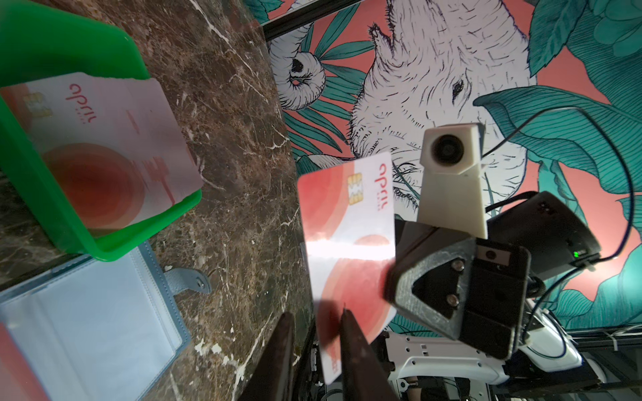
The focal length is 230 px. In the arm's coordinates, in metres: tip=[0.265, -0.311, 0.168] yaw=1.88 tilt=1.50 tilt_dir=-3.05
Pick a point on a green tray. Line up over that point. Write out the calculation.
Green tray: pixel (52, 42)
Spot straight below the gripper: (68, 362)
Error right in the image ≈ -0.129 m
Error up in the image ≈ 0.124 m
Image right, in the arm's axes = (cos(yaw), sin(yaw)) = (cos(1.88), sin(1.88)) = (-0.304, 0.953)
Image up, in the arm's axes = (-sin(yaw), cos(yaw)) = (-0.953, -0.304)
Move = error right · image right + error up · image up = -0.129 · (-0.304, 0.953) + 0.124 · (-0.953, -0.304) = (-0.079, -0.161) m
New position = tip + move = (0.265, -0.311) + (-0.079, -0.161) = (0.186, -0.472) m
Distance to move = √((-0.079)² + (-0.161)²) = 0.179 m
Already lined up (within 0.02 m)? 0.179 ≥ 0.02, so no
